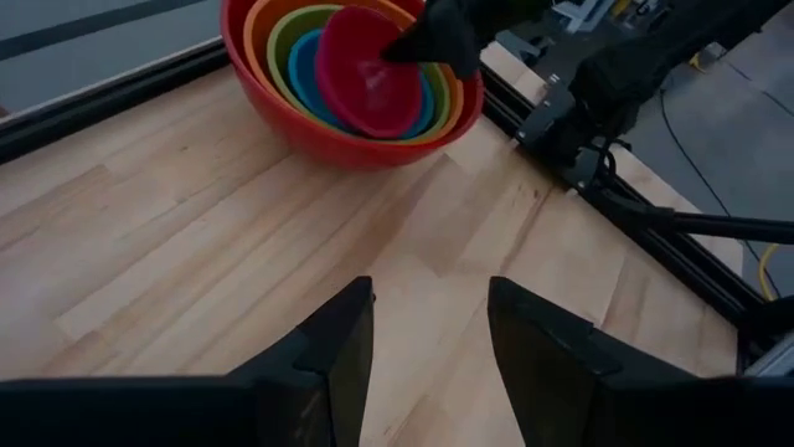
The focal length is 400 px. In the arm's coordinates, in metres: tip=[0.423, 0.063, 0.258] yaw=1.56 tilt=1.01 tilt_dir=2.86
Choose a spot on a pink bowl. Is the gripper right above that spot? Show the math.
Pink bowl: pixel (371, 81)
Going straight down, the gripper lands at: (283, 429)
Error right in the picture ≈ 0.022 m
Error up in the picture ≈ 0.298 m
Picture right, in the arm's axes = (cos(yaw), sin(yaw)) = (cos(1.56), sin(1.56)) = (0.011, 1.000)
Picture up, in the arm's axes = (-sin(yaw), cos(yaw)) = (-1.000, 0.011)
Move = error right * picture right + error up * picture up = 0.022 * (0.011, 1.000) + 0.298 * (-1.000, 0.011) = (-0.298, 0.025) m
New position = tip + move = (0.423, 0.063) + (-0.298, 0.025) = (0.125, 0.088) m
Distance to move = sqrt((-0.298)^2 + 0.025^2) = 0.299 m
Lined up (within 0.02 m)? 0.299 >= 0.02, so no
